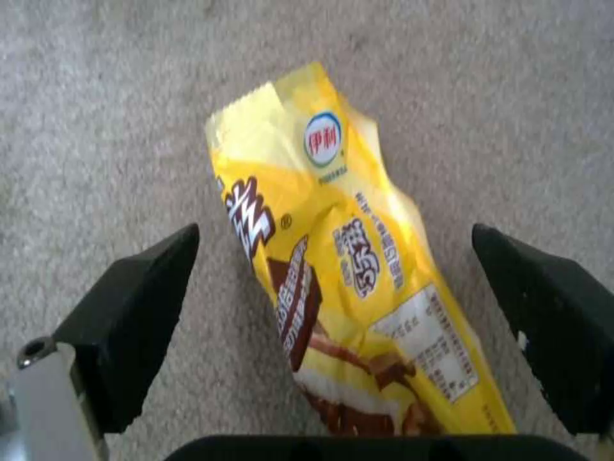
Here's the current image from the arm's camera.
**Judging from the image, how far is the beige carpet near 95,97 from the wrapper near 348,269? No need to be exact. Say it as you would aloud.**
Fourteen centimetres

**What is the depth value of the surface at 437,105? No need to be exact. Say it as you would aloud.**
Fifteen centimetres

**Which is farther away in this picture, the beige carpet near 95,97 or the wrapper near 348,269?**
The beige carpet

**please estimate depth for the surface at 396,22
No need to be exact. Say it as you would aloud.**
Sixteen centimetres

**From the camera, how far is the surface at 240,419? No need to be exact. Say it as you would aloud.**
Fourteen centimetres

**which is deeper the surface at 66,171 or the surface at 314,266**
The surface at 66,171

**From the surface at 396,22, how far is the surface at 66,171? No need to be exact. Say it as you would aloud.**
Seventeen centimetres

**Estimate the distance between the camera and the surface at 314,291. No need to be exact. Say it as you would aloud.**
Eleven centimetres

